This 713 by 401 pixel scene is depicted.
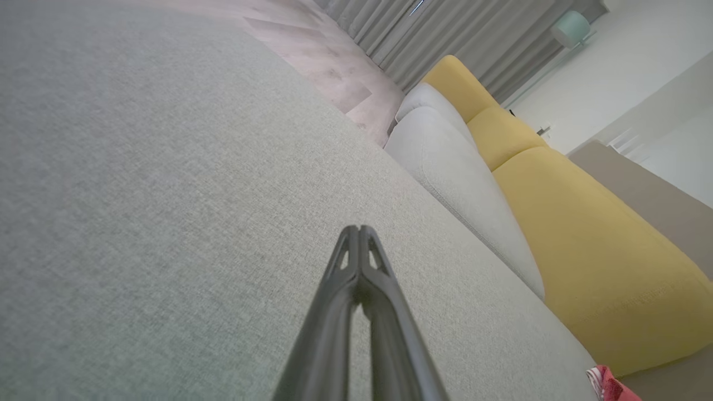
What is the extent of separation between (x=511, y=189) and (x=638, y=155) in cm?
92.7

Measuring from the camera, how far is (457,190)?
2.254 feet

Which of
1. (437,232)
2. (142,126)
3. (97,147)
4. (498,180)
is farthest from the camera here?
(498,180)

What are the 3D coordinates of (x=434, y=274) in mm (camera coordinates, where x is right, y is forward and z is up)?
(80, 276, -63)

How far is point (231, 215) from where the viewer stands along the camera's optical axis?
16.6 cm

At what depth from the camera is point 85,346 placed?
3.82 inches

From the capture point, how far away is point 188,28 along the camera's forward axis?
27.9 cm

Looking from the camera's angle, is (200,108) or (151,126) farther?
(200,108)

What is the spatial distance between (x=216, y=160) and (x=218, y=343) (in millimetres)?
117

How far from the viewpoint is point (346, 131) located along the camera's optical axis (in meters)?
0.36

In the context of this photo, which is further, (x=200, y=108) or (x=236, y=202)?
(x=200, y=108)

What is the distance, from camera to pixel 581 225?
88.7 centimetres

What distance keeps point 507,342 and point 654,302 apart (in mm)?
653

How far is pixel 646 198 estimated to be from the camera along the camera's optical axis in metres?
1.09

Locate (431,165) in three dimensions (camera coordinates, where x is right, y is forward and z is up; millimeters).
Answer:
(199, 715, 124)

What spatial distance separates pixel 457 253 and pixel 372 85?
7.953 feet

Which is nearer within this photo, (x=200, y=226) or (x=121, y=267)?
(x=121, y=267)

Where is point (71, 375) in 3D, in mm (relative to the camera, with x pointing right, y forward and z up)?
(-103, 91, -59)

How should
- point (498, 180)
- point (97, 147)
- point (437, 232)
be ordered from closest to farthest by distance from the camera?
point (97, 147) < point (437, 232) < point (498, 180)

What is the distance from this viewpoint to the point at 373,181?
0.31 metres

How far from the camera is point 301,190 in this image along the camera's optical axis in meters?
0.22

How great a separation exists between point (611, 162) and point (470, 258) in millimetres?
1580

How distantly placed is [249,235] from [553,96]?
2.99 m
